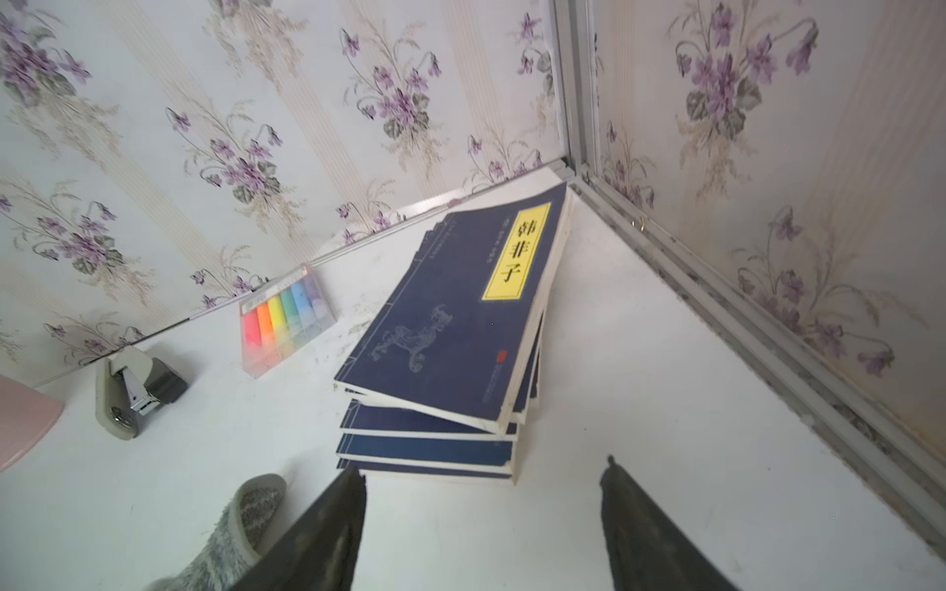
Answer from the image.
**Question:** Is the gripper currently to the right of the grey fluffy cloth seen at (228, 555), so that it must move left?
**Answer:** yes

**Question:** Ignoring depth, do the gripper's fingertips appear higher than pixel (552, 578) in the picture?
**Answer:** yes

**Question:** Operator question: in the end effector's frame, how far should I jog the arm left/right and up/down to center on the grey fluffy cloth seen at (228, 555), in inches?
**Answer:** left: 5.7in; down: 5.0in

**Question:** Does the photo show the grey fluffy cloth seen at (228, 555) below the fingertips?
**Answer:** yes

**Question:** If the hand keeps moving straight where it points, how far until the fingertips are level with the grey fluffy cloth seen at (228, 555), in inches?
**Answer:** 1.8in

